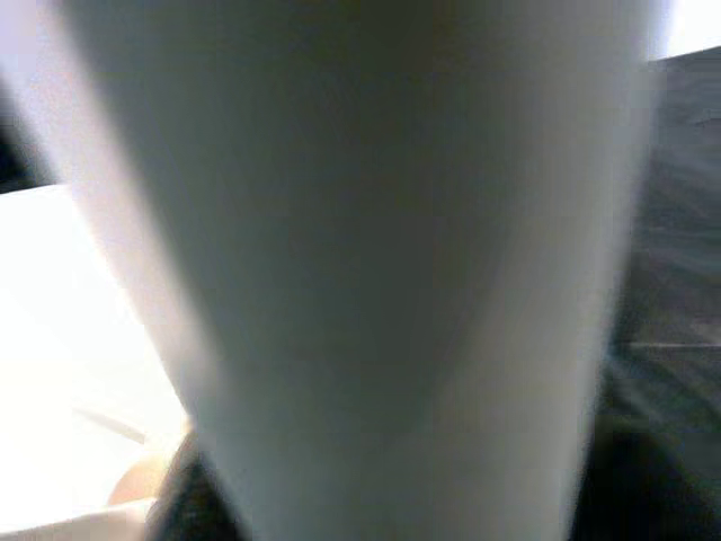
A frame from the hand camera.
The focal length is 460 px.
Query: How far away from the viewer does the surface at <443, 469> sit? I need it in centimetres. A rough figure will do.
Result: 6 cm
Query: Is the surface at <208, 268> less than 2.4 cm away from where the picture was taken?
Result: No
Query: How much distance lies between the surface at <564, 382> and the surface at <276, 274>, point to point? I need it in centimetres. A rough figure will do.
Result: 4 cm
